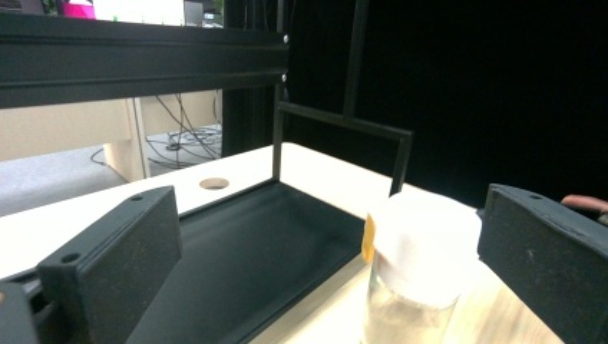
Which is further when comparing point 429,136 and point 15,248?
point 429,136

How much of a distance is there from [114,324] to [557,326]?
3.80 inches

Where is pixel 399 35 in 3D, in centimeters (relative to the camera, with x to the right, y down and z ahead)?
(31.4, -44.1, 99.9)

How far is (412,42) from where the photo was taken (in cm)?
97.4

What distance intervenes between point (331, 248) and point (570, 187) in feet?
2.476

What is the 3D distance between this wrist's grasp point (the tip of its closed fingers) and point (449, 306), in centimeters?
15.1

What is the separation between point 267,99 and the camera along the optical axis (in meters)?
1.428

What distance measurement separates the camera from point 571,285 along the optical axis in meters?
0.066

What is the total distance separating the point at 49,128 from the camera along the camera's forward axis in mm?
1273

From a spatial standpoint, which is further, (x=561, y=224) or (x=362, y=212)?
(x=362, y=212)

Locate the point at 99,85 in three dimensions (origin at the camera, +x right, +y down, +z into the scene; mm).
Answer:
(-184, -78, 280)

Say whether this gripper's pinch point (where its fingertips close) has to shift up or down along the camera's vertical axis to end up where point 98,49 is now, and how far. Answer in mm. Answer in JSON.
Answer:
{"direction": "up", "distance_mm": 113}

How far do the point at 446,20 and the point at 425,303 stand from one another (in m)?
0.941

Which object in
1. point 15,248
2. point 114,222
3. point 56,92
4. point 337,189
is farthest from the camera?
point 337,189

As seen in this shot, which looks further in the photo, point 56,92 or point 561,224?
point 56,92

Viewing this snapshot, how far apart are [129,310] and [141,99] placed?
65.63 inches

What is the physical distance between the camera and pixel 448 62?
906 mm

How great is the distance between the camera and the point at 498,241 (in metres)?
0.088

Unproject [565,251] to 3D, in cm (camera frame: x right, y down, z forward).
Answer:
(5.7, 1.7, 6.7)

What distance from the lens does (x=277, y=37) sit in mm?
400

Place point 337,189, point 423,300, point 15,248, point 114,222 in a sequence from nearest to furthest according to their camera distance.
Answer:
point 114,222, point 423,300, point 15,248, point 337,189

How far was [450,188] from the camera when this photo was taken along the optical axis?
38.08 inches

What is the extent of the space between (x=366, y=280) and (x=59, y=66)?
0.351 m

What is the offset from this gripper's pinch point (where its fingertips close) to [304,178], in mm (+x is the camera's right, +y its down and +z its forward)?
(-6, 6, 452)

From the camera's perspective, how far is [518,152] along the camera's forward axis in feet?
2.695

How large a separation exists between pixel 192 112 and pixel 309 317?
1.636 meters

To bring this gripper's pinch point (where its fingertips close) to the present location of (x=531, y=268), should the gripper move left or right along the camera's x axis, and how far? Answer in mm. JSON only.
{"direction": "right", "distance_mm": 46}
